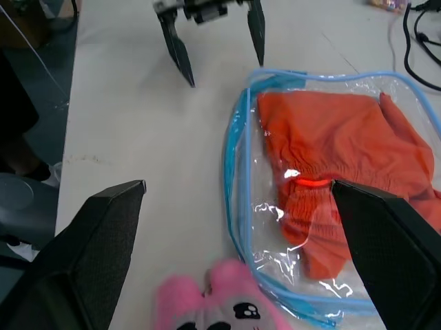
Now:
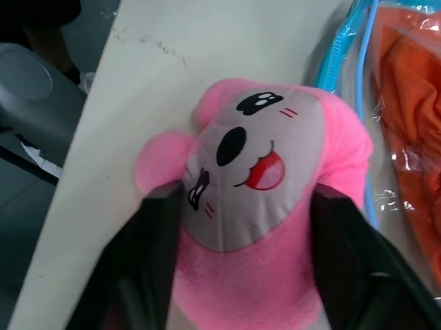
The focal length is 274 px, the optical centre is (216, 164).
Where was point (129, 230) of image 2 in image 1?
on the gripper
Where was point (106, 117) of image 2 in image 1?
[77, 214]
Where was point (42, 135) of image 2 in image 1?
[33, 233]
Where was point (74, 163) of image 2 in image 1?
hidden
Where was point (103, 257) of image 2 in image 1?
on the gripper
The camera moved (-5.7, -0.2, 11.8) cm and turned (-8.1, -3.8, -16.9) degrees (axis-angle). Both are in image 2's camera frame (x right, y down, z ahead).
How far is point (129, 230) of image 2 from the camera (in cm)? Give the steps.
Same point in image 1: it moves with the camera, so can't triangulate
Depth by eye ≈ 7.0 cm
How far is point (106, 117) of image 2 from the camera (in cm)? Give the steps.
Same point in image 1: (77, 214)
Lens distortion: small
With the camera's turn undone = (77, 214) rotated by (8.1, 3.8, 16.9) degrees = (97, 136)
Parallax in y = 136 − 117 = 19 px
Pixels from centre = 136 − 164 = -28 px
Depth = (focal length × move down − pixels from centre × move ahead) / parallax = (274 × (-0.2) − (-28) × 11.8) / 19 = (-54.8 − (-330.4)) / 19 = 275.6 / 19 = 14.5 cm
